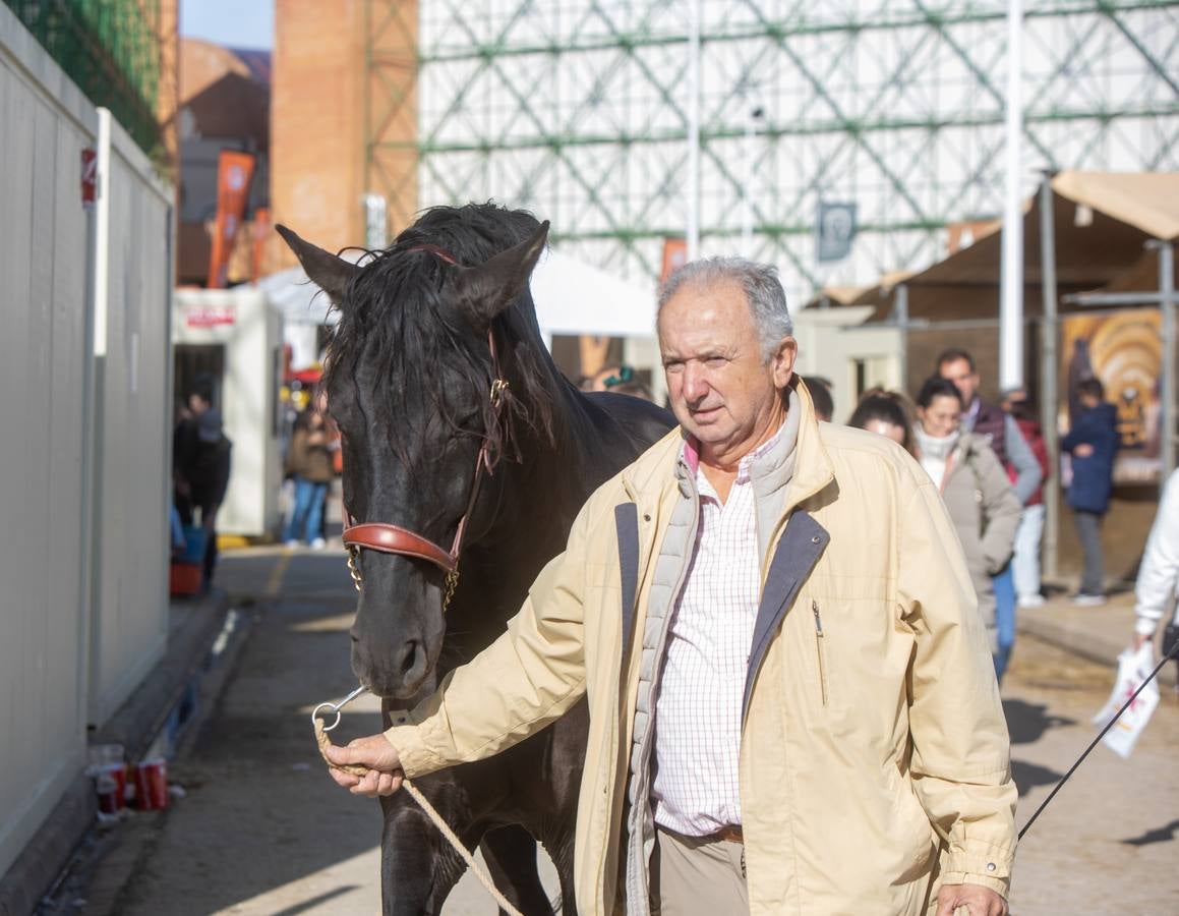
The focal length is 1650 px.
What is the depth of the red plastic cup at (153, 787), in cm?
803.1
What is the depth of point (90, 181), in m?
7.902
